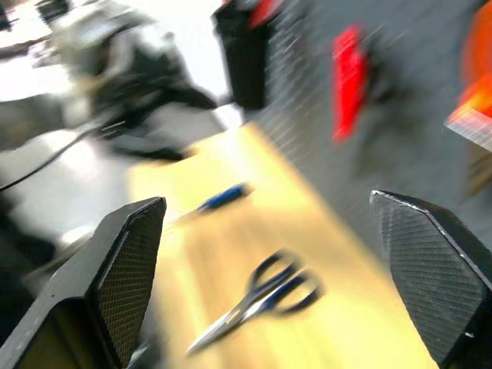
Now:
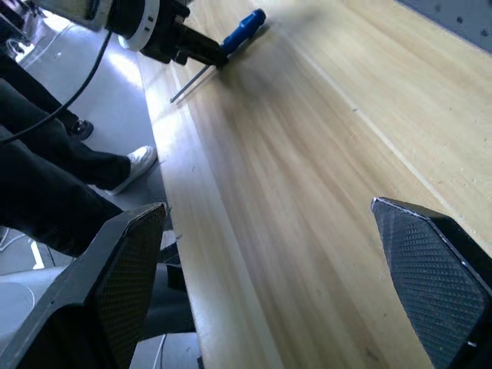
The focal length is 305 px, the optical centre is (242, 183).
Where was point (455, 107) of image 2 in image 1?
[349, 279]
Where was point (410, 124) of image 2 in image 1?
[327, 284]
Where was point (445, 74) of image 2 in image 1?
[345, 257]
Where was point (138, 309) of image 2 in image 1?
on the gripper
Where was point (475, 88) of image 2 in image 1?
[359, 270]
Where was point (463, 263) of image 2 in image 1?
on the gripper
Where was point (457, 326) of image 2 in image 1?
on the gripper
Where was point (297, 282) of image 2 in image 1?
out of view
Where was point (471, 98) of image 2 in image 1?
[357, 276]
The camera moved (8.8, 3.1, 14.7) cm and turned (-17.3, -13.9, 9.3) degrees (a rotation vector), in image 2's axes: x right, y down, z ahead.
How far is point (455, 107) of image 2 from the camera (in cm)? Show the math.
In image 1: (349, 279)
Lens distortion: small
Corrected for the turn = (349, 279) rotated by (17.3, 13.9, -9.3) degrees = (443, 164)
Disparity in y = 164 − 107 = 57 px
Pixels from centre = 164 − 183 = -19 px
Depth = (focal length × move down − pixels from centre × move ahead) ÷ disparity = (305 × 3.1 − (-19) × 14.7) ÷ 57 = (945.5 − (-279.3)) ÷ 57 = 1224.8 ÷ 57 = 21.5 cm
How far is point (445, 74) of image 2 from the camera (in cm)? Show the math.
In image 1: (345, 257)
Lens distortion: small
Corrected for the turn = (345, 257) rotated by (17.3, 13.9, -9.3) degrees = (438, 141)
Disparity in y = 141 − 74 = 67 px
Pixels from centre = 141 − 183 = -42 px
Depth = (focal length × move down − pixels from centre × move ahead) ÷ disparity = (305 × 3.1 − (-42) × 14.7) ÷ 67 = (945.5 − (-617.4)) ÷ 67 = 1562.9 ÷ 67 = 23.3 cm
